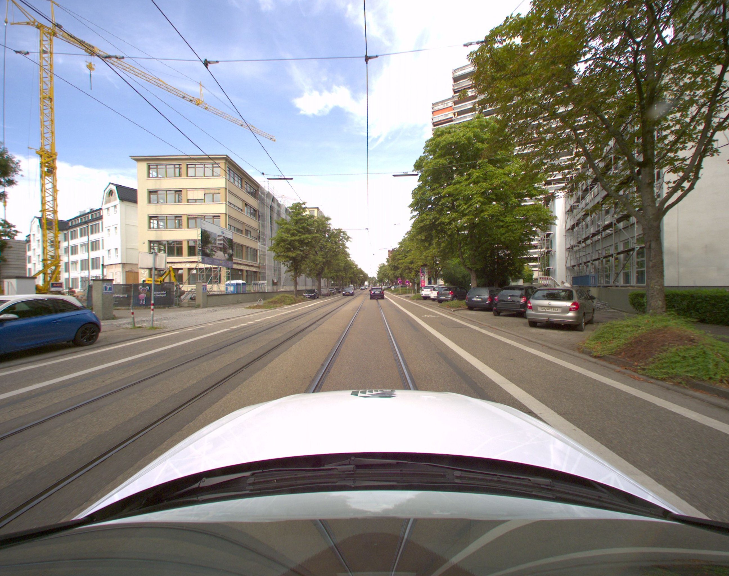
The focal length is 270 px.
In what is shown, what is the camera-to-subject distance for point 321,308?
1927 cm

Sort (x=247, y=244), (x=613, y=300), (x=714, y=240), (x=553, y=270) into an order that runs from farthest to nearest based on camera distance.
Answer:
(x=247, y=244) → (x=553, y=270) → (x=613, y=300) → (x=714, y=240)

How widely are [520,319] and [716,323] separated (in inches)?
233

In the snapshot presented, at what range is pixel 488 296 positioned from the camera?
51.0 feet

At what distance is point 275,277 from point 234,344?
2062 inches

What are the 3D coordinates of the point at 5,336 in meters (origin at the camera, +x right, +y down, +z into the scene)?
(-7.98, 1.08, 5.97)

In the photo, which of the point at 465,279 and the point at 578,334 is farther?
the point at 465,279

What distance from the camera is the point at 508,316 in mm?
13225

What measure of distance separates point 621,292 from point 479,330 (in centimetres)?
1180

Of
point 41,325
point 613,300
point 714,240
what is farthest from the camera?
point 613,300

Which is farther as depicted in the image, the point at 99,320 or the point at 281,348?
the point at 99,320

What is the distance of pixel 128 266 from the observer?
4916 cm

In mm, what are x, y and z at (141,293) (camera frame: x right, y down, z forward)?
(-17426, 537, 20815)

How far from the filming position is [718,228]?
1238 centimetres

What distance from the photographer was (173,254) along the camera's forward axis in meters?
41.0

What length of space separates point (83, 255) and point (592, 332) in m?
95.4

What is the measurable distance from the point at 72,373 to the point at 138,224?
47462 mm

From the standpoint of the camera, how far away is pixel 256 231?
172 ft

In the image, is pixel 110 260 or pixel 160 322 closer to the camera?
pixel 160 322

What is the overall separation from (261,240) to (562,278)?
158ft

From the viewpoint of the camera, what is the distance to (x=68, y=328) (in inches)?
285

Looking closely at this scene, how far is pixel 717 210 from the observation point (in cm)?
1239

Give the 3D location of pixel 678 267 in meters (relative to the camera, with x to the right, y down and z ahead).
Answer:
(14.67, -0.86, 12.96)
